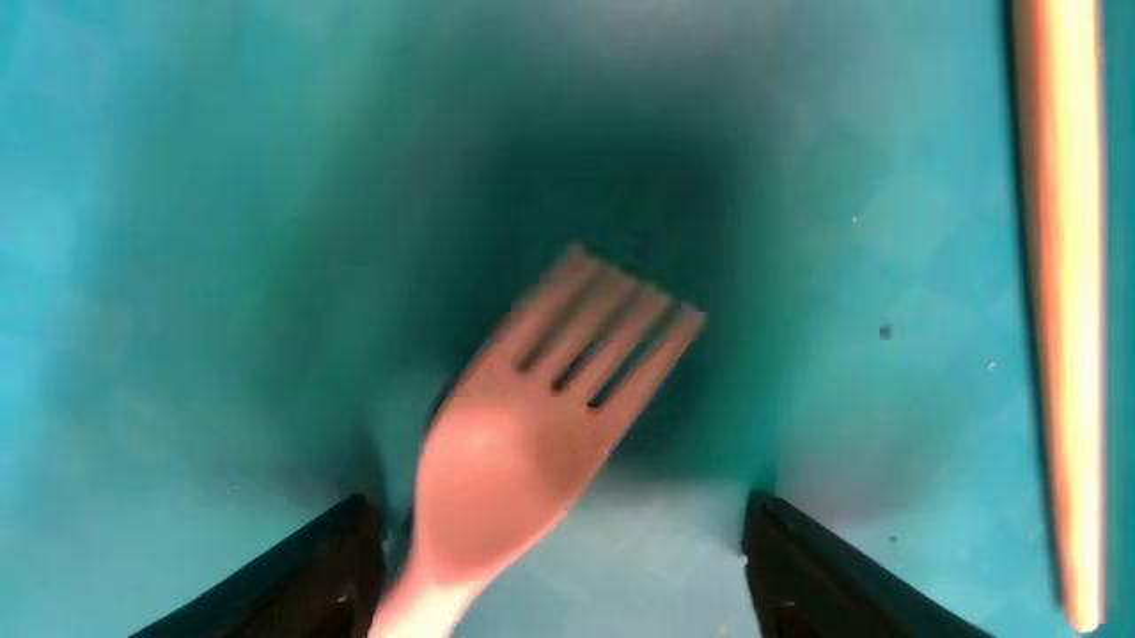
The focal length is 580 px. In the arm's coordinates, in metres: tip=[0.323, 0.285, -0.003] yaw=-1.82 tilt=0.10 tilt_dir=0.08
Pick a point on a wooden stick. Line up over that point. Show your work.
Wooden stick: at (1066, 335)
Where the gripper would land: (561, 520)
Offset right in the image ≈ 0.073 m
Offset up in the image ≈ 0.034 m
Image right, in the arm's axes = (cos(yaw), sin(yaw)) = (cos(-1.82), sin(-1.82)) = (-0.247, -0.969)
Image up, in the arm's axes = (-sin(yaw), cos(yaw)) = (0.969, -0.247)
Move = offset right · image right + offset up · image up = 0.073 · (-0.247, -0.969) + 0.034 · (0.969, -0.247) = (0.015, -0.079) m
New position = tip + move = (0.323, 0.285) + (0.015, -0.079) = (0.338, 0.206) m
Length of the move = √(0.015² + (-0.079)²) = 0.080 m
Lined up before the move (within 0.02 m)? 0.080 ≥ 0.02, so no
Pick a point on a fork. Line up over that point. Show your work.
Fork: at (561, 380)
Where the gripper would land: (561, 520)
Offset right in the image ≈ -0.001 m
Offset up in the image ≈ 0.027 m
Image right, in the arm's axes = (cos(yaw), sin(yaw)) = (cos(-1.82), sin(-1.82)) = (-0.247, -0.969)
Image up, in the arm's axes = (-sin(yaw), cos(yaw)) = (0.969, -0.247)
Move = offset right · image right + offset up · image up = -0.001 · (-0.247, -0.969) + 0.027 · (0.969, -0.247) = (0.026, -0.006) m
New position = tip + move = (0.323, 0.285) + (0.026, -0.006) = (0.349, 0.279) m
Length of the move = √(0.026² + (-0.006)²) = 0.027 m
Lined up before the move (within 0.02 m)? 0.027 ≥ 0.02, so no
